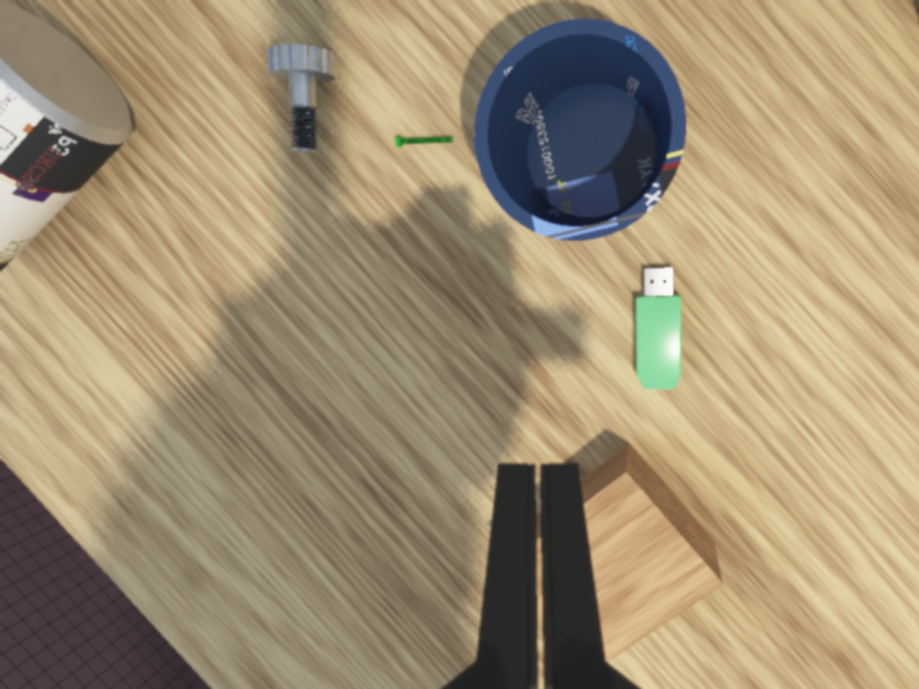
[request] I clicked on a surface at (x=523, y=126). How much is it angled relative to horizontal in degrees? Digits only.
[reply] 84
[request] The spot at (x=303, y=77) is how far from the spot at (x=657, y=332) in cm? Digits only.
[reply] 18.8
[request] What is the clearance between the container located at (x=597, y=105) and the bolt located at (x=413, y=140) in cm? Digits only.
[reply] 2.8
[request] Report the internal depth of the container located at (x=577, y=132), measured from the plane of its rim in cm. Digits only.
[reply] 5.8
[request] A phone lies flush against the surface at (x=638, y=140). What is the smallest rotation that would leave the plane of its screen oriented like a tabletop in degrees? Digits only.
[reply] 0
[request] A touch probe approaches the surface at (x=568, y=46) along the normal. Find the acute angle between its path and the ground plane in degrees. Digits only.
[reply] 4
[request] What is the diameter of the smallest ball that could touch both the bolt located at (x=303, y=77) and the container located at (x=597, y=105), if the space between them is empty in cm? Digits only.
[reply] 8.1
